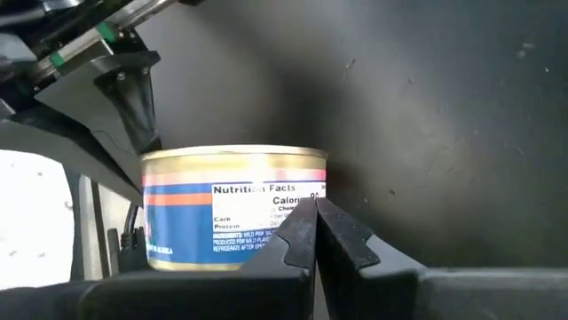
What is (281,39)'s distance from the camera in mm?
197

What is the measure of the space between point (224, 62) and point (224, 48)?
12 millimetres

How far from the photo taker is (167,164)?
112 millimetres

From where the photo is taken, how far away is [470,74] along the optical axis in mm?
136

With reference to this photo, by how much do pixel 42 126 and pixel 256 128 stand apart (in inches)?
4.44

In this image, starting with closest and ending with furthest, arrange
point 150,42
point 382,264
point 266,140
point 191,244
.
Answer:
point 382,264 < point 191,244 < point 266,140 < point 150,42

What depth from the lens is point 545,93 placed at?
0.121 metres

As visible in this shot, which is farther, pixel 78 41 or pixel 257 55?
pixel 257 55

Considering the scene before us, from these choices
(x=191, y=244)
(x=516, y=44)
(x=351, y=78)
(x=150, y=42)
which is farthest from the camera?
(x=150, y=42)

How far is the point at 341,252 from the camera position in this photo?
6.9cm

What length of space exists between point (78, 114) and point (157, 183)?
0.045 metres

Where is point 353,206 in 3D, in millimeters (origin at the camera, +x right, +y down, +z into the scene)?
(35, 25, 155)

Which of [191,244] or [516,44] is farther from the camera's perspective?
[516,44]

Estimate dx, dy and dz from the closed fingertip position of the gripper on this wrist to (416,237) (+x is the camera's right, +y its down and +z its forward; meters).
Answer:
(0.051, 0.019, 0.028)

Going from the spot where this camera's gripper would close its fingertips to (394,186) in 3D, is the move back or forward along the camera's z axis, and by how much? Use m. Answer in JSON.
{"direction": "forward", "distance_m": 0.037}

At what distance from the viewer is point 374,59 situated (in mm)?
161

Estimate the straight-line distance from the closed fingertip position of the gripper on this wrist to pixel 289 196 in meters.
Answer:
0.012

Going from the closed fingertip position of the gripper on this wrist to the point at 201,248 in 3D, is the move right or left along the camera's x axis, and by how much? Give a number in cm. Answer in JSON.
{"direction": "left", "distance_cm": 4.3}

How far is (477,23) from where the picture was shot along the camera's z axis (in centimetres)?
13.8

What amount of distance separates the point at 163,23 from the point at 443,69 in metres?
0.249

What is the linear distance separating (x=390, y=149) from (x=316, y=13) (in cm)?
10.3

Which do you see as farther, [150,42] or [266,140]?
[150,42]

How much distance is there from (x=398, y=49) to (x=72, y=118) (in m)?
0.161

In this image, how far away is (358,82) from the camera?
0.164 m

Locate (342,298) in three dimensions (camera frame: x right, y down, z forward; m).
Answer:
(0.013, 0.034, 0.070)

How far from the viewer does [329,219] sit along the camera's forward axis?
0.273 feet

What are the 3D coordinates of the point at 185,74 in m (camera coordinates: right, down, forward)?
(-0.089, -0.073, 0.243)
